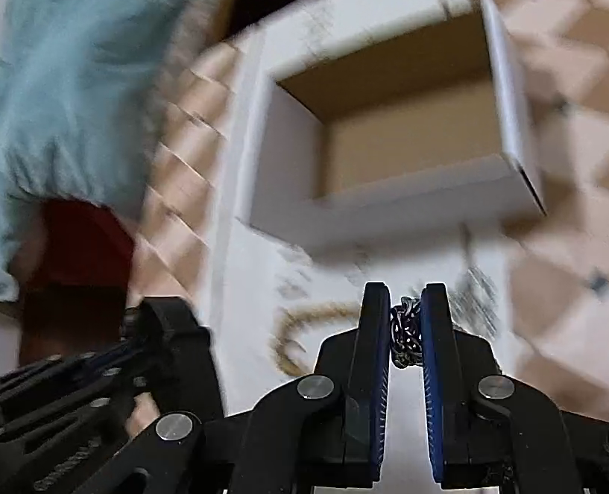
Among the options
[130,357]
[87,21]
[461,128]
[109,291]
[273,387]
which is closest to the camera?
[130,357]

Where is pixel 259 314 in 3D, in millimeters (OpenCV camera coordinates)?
(-37, 53, 360)

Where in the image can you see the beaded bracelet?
[304,320]

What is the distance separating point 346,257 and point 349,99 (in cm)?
12.3

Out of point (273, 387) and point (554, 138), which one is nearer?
point (554, 138)

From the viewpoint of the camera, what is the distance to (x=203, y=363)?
194 millimetres

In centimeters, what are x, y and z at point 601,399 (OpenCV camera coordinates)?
(14.8, 8.6, 19.4)

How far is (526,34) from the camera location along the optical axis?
0.279 meters

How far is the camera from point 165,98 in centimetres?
63.8

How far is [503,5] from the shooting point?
0.299m

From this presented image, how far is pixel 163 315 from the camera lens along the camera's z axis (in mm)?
197

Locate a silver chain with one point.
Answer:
[404,333]

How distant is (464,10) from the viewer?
0.241m

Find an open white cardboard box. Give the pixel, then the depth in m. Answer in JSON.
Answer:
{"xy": [393, 121], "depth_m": 0.330}

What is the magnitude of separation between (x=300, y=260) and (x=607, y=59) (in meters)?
0.264

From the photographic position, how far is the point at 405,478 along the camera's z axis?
251 millimetres

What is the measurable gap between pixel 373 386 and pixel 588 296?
191 millimetres

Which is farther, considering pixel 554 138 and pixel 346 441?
pixel 554 138

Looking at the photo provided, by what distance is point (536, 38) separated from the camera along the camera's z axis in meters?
0.272

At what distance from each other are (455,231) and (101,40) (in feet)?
1.771
